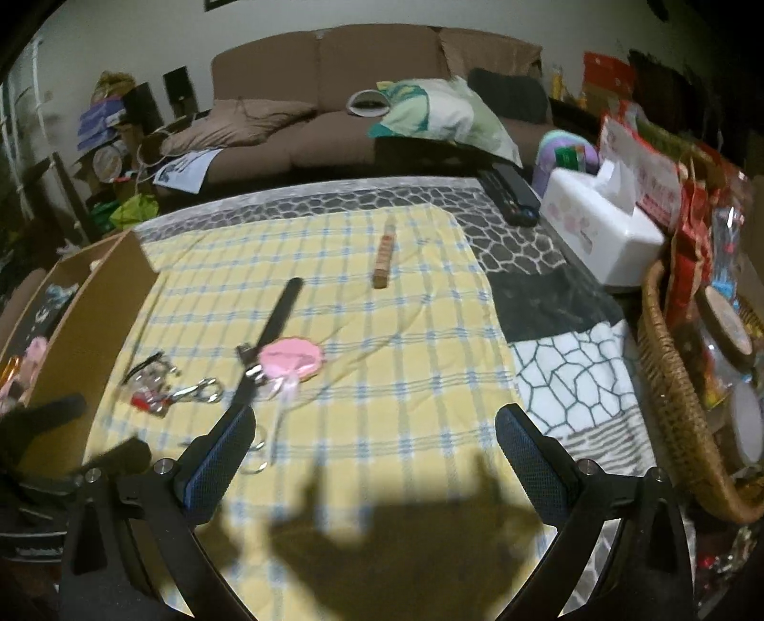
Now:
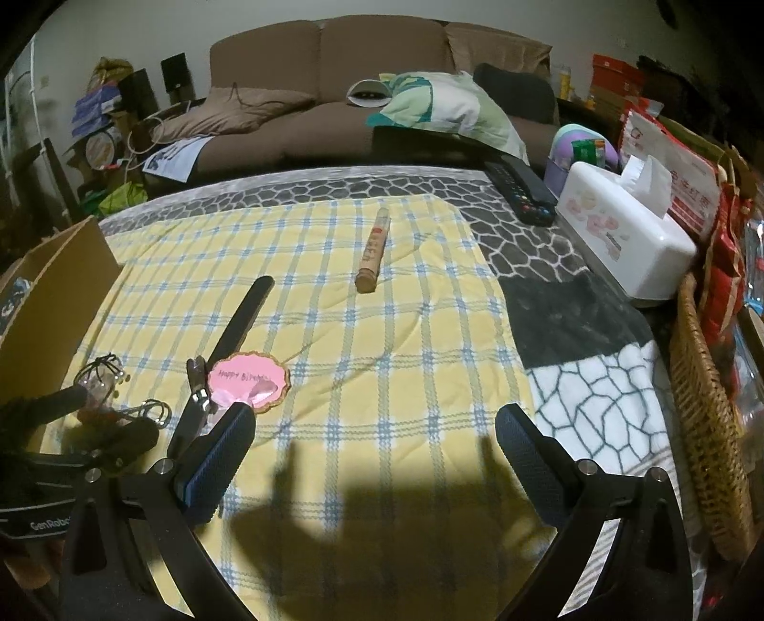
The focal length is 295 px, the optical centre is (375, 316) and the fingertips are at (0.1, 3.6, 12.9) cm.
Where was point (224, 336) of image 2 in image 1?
[268, 326]
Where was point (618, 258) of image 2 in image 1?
[590, 251]
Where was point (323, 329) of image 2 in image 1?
[348, 317]
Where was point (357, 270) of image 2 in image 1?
[372, 271]
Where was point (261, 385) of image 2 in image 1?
[304, 360]
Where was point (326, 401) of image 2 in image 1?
[355, 369]
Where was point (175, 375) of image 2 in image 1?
[225, 359]
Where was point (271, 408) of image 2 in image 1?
[313, 377]
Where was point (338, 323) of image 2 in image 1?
[360, 312]
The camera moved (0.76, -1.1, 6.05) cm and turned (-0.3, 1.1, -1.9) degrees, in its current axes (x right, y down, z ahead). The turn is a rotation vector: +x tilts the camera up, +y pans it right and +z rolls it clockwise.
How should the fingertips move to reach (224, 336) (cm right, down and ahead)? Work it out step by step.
Same point in image 1: (268, 326)
Lens distortion: too large to triangulate
Depth: about 20.4 cm
Right of the camera: about -11.5 cm
Down from the camera: about 1.5 cm
From the fingertips = (right, down, depth) - fingertips = (-11.5, 1.5, 20.4) - (0.1, 3.6, 12.9) = (-11.6, -2.1, 7.5) cm
Would closing now pinch that exact spot? no
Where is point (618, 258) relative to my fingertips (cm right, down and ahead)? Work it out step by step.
Same point in image 1: (590, 251)
Lens distortion: too large to triangulate
Depth: about 21.1 cm
Right of the camera: about 23.8 cm
Down from the camera: about -5.7 cm
From the fingertips = (right, down, depth) - fingertips = (23.8, -5.7, 21.1) - (0.1, 3.6, 12.9) = (23.7, -9.3, 8.2) cm
Would closing now pinch that exact spot? no
